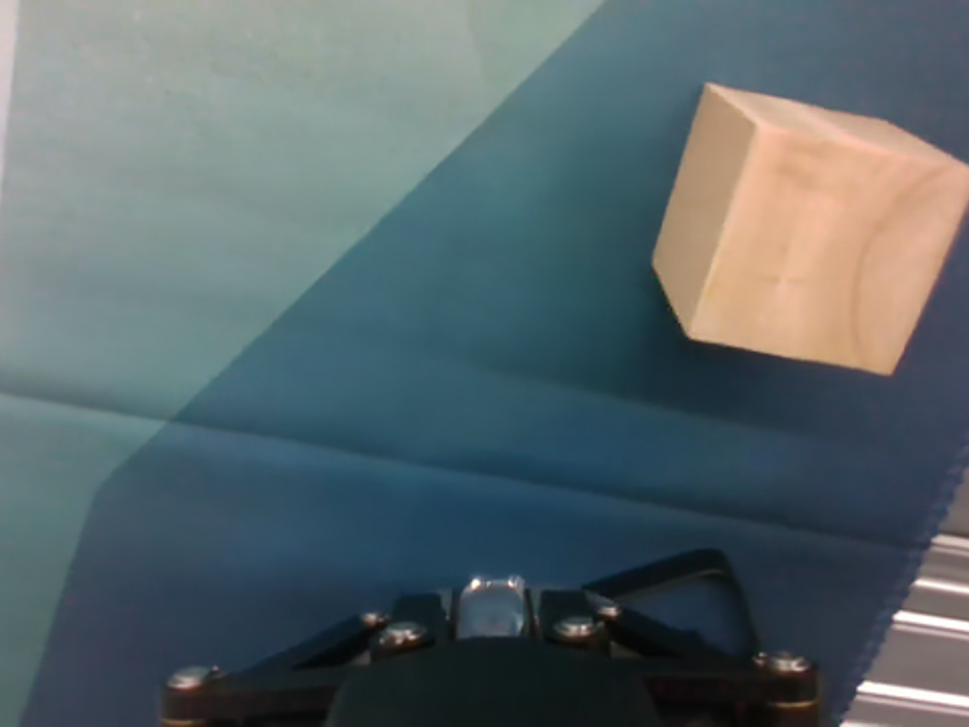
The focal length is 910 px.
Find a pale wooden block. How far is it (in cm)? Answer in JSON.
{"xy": [810, 229], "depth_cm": 23.4}
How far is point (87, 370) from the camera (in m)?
0.312
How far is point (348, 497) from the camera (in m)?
0.337
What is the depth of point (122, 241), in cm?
29.2
